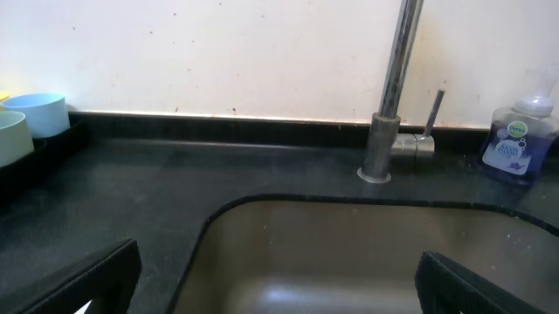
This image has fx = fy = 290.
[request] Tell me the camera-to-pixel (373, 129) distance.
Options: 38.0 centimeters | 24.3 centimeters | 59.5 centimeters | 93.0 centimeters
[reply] 38.0 centimeters
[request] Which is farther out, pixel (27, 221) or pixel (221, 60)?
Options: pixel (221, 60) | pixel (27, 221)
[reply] pixel (221, 60)
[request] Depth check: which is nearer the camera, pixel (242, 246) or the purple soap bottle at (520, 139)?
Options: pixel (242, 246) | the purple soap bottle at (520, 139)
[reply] pixel (242, 246)
